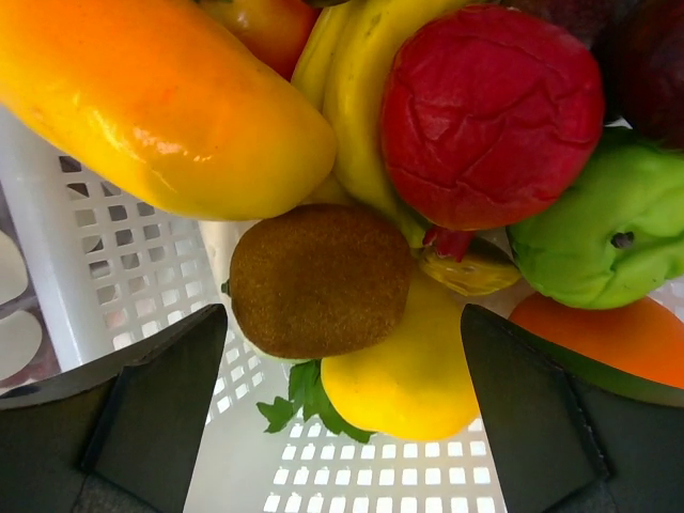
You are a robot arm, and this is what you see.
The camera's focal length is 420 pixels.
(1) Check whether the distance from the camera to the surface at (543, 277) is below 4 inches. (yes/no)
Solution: no
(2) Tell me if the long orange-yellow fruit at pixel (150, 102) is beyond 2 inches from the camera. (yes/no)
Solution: yes
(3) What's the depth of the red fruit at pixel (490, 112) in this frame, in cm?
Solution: approximately 10.3 centimeters
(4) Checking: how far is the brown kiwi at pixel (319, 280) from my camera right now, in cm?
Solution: approximately 13.5 centimeters
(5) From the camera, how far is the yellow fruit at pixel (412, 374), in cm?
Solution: approximately 16.4 centimeters
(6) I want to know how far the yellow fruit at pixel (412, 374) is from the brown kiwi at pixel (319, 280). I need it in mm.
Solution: approximately 59 millimeters
